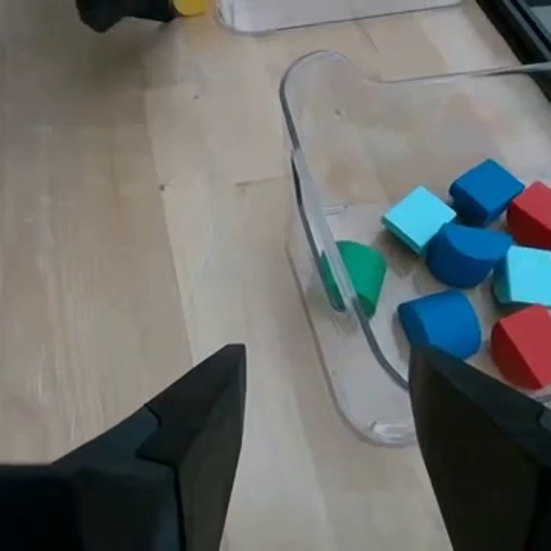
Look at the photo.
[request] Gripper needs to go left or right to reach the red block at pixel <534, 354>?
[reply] right
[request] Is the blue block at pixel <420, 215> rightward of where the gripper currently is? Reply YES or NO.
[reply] YES.
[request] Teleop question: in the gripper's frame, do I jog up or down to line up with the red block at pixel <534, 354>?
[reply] down
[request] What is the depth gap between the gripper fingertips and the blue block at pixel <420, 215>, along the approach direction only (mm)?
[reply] 189
